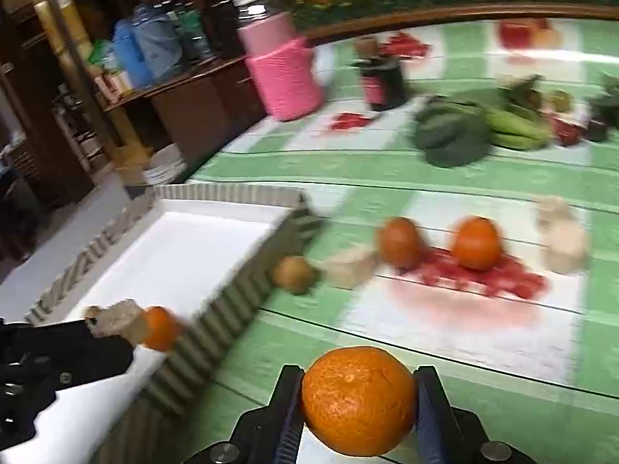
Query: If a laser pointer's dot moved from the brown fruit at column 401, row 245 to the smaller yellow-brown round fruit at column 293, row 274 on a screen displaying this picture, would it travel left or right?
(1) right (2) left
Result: (2)
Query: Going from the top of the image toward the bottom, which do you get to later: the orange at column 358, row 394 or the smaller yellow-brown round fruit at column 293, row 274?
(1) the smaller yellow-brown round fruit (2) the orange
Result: (2)
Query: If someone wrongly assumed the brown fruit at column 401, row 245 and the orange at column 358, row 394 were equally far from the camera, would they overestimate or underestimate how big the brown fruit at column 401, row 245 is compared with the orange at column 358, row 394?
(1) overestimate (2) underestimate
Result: (2)
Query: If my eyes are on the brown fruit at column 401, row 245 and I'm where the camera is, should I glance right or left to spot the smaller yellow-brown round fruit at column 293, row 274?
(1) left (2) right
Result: (1)
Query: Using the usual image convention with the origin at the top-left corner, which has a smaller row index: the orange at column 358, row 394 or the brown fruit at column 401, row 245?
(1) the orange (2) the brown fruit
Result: (2)
